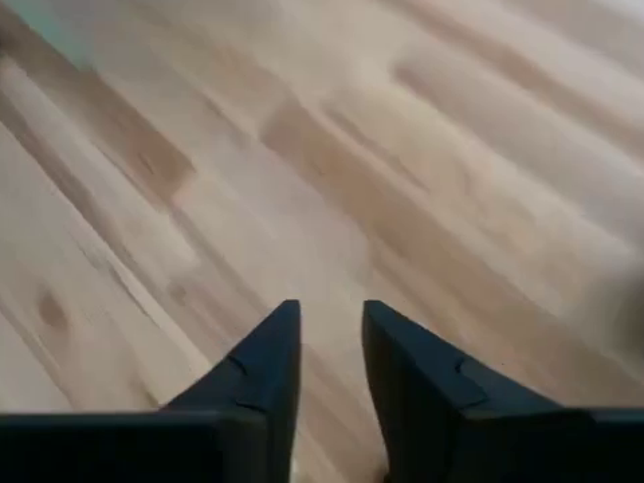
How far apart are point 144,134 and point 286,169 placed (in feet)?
0.395

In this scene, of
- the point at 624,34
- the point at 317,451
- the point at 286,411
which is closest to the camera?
the point at 286,411

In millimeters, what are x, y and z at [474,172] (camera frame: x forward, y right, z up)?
(277, 95, 43)

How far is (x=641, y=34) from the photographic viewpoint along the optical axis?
0.276 m

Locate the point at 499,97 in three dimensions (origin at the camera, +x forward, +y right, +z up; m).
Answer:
(0.284, 0.113, 0.092)

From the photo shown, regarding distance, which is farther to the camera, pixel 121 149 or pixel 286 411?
pixel 121 149

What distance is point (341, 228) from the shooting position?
0.284 metres

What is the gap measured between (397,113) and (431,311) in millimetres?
132

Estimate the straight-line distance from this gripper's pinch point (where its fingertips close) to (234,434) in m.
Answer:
0.071

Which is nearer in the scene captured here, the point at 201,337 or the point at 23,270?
the point at 201,337

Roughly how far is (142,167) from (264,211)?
0.106 m

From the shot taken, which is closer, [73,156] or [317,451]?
[317,451]

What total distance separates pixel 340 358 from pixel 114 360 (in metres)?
0.157

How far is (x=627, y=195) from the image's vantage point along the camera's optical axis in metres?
0.258

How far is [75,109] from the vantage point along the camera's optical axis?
0.344 m

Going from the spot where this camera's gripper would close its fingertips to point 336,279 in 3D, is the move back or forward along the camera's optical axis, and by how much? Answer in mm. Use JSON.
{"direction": "forward", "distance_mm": 168}

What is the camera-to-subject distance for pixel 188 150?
12.48 inches

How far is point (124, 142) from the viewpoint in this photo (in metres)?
0.329

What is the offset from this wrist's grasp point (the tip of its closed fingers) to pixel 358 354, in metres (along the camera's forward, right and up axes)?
(0.156, 0.018, -0.050)

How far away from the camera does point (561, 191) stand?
265mm

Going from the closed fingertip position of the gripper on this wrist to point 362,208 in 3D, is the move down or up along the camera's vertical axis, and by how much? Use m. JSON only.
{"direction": "up", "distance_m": 0.040}

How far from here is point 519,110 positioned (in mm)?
280

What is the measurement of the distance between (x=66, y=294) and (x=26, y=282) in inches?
1.55

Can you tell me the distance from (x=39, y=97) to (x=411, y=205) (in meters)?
0.323

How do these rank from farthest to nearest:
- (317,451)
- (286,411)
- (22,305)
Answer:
(22,305), (317,451), (286,411)

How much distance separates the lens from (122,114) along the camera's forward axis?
33.4 cm

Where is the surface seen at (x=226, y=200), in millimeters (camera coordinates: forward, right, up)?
(303, -68, 29)
